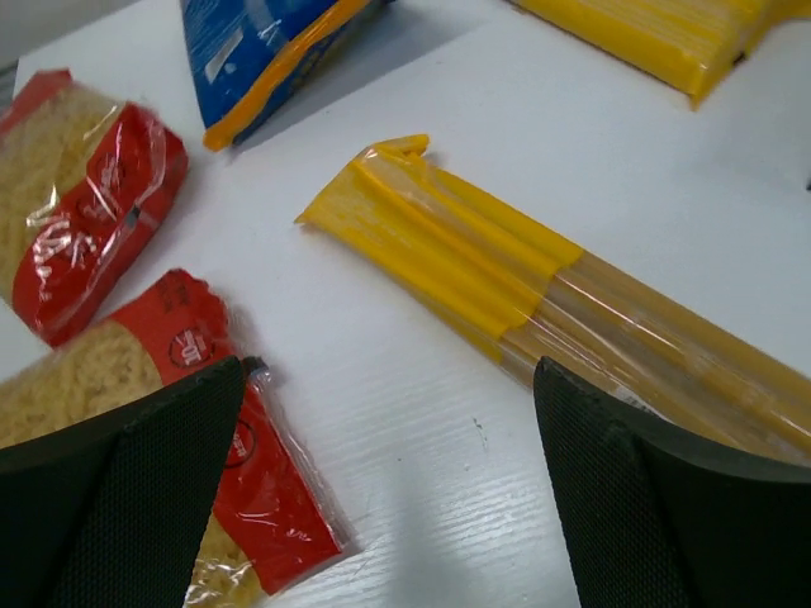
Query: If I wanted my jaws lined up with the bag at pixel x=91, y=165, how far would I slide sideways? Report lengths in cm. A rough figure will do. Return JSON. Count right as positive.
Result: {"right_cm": -19}
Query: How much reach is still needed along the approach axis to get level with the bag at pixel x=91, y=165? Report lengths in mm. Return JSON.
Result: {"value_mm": 179}
